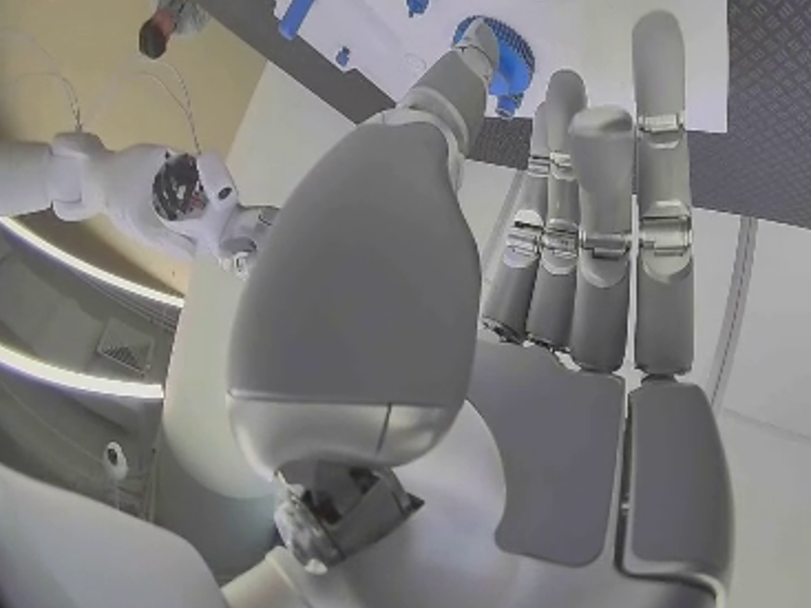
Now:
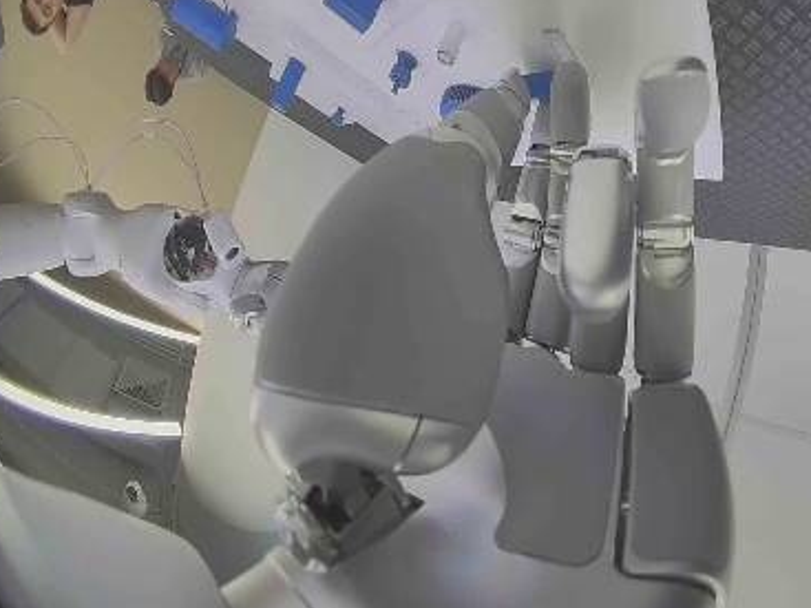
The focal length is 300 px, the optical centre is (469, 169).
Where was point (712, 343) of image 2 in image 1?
[696, 334]
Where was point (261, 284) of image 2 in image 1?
[252, 228]
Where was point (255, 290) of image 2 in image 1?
[245, 234]
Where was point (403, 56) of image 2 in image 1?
out of view
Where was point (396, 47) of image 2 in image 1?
out of view
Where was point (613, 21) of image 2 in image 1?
out of view
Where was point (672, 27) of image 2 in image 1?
out of view
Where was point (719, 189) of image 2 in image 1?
[722, 147]
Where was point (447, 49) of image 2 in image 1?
out of view
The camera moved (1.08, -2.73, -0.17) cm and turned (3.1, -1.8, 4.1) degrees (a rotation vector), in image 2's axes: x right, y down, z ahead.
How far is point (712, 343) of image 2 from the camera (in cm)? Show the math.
Match in image 1: (696, 334)
Lens distortion: too large to triangulate
Estimated depth ≈ 58.4 cm
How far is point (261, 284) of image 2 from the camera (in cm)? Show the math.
Match in image 1: (252, 228)
Lens distortion: too large to triangulate
Estimated depth ≈ 32.0 cm
